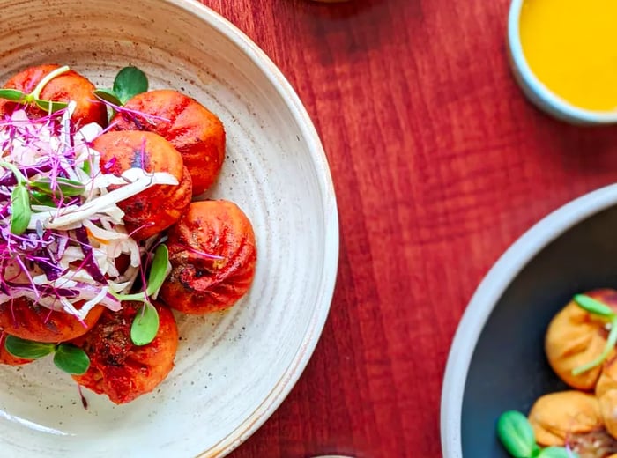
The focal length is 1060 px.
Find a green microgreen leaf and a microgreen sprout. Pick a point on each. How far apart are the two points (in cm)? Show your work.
Green microgreen leaf: pixel (59, 187), depth ≈ 47.8 cm
Microgreen sprout: pixel (149, 291), depth ≈ 50.0 cm
Gap across the image ≈ 6.1 cm
Depth gap = 50.0 - 47.8 = 2.2 cm
Straight-line distance = √(gap across the image² + depth gap²) = √(6.1² + 2.2²) = 6.5 cm
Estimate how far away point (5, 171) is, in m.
0.486
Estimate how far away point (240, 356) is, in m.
0.543
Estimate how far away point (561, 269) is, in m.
0.527
